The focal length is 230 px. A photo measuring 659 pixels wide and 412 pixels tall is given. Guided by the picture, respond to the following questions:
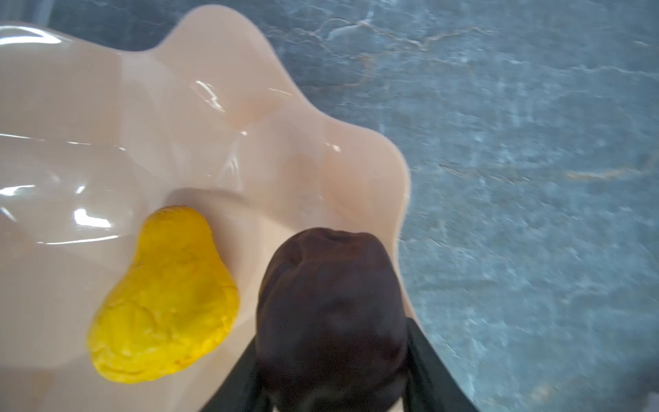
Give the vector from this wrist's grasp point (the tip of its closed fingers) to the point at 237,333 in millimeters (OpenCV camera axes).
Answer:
(-65, 34, 64)

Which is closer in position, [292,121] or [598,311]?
[292,121]

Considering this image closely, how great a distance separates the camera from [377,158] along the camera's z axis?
109 millimetres

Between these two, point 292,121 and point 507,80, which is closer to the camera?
point 292,121

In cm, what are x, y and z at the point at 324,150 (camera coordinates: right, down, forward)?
(-0.4, -2.6, 12.3)

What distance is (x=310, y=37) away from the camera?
17.4 centimetres

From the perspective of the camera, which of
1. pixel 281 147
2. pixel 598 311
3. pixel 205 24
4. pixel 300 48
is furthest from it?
pixel 598 311

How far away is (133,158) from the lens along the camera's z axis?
136 millimetres

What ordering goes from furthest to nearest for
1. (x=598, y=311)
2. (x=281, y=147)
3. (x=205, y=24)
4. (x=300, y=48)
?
(x=598, y=311)
(x=300, y=48)
(x=281, y=147)
(x=205, y=24)

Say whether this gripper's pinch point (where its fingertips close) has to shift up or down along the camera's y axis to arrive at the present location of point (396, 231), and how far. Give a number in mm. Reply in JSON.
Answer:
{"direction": "up", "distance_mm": 37}

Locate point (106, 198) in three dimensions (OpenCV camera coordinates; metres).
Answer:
(-0.133, -0.003, 0.136)

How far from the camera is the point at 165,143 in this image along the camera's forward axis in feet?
0.444

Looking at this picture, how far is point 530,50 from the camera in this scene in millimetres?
190

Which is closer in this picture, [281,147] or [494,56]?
[281,147]

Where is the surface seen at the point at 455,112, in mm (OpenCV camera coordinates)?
(98, -67, 184)

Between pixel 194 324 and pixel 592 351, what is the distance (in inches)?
11.95

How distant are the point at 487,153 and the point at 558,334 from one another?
0.497 ft

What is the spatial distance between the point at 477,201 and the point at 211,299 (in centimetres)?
19.7

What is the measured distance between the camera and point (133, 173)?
0.139 metres

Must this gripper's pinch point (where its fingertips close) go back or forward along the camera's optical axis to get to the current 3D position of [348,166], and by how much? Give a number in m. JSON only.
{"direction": "forward", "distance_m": 0.023}

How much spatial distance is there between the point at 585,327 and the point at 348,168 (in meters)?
0.244

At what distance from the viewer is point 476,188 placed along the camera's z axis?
0.184 m

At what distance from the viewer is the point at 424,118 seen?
18.1cm

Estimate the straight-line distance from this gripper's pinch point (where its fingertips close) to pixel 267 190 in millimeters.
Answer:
89

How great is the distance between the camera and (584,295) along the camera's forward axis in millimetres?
192

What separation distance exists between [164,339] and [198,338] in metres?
0.015

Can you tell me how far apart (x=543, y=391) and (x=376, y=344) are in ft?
0.757
